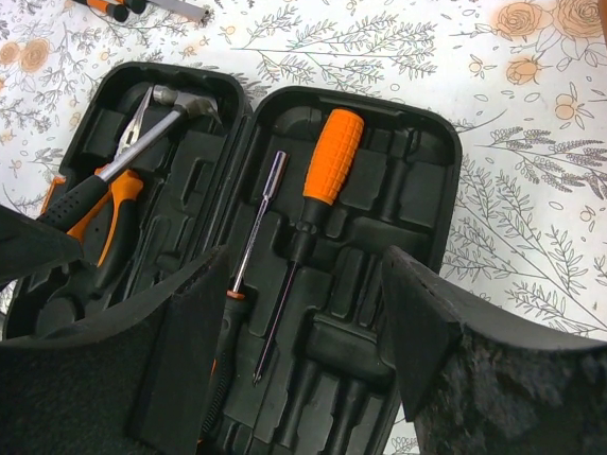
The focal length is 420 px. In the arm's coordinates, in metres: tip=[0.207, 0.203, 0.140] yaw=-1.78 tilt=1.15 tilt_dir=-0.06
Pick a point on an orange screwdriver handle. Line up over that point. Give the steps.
Orange screwdriver handle: pixel (341, 134)
Going straight down, the gripper lands at: (364, 279)
Gap right in the picture ≈ -0.011 m
Gap up in the picture ≈ 0.093 m
Picture right, in the arm's axes = (cos(yaw), sin(yaw)) = (cos(-1.78), sin(-1.78)) = (-0.208, -0.978)
Picture up, in the arm's axes = (-sin(yaw), cos(yaw)) = (0.978, -0.208)
Move = gap right × picture right + gap up × picture up = -0.011 × (-0.208, -0.978) + 0.093 × (0.978, -0.208) = (0.093, -0.009) m
Target = tip + move = (0.207, 0.203) + (0.093, -0.009) = (0.300, 0.194) m
Distance to move = √(0.093² + (-0.009)²) = 0.093 m
Already lined up (within 0.02 m)? 0.093 ≥ 0.02, so no
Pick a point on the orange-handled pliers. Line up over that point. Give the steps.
Orange-handled pliers: pixel (124, 190)
Going straight down, the gripper lands at: (364, 279)
Gap right in the picture ≈ -0.184 m
Gap up in the picture ≈ 0.072 m
Picture right, in the arm's axes = (cos(yaw), sin(yaw)) = (cos(-1.78), sin(-1.78)) = (-0.208, -0.978)
Picture up, in the arm's axes = (-sin(yaw), cos(yaw)) = (0.978, -0.208)
Move = gap right × picture right + gap up × picture up = -0.184 × (-0.208, -0.978) + 0.072 × (0.978, -0.208) = (0.109, 0.165) m
Target = tip + move = (0.207, 0.203) + (0.109, 0.165) = (0.316, 0.368) m
Distance to move = √(0.109² + 0.165²) = 0.198 m
Already lined up (within 0.02 m)? 0.198 ≥ 0.02, so no
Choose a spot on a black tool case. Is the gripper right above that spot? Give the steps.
Black tool case: pixel (325, 397)
Going straight down, the gripper lands at: (364, 279)
Gap right in the picture ≈ -0.025 m
Gap up in the picture ≈ -0.068 m
Picture right, in the arm's axes = (cos(yaw), sin(yaw)) = (cos(-1.78), sin(-1.78)) = (-0.208, -0.978)
Picture up, in the arm's axes = (-sin(yaw), cos(yaw)) = (0.978, -0.208)
Move = gap right × picture right + gap up × picture up = -0.025 × (-0.208, -0.978) + (-0.068) × (0.978, -0.208) = (-0.061, 0.039) m
Target = tip + move = (0.207, 0.203) + (-0.061, 0.039) = (0.146, 0.242) m
Distance to move = √((-0.061)² + 0.039²) = 0.072 m
Lined up (within 0.02 m)? 0.072 ≥ 0.02, so no
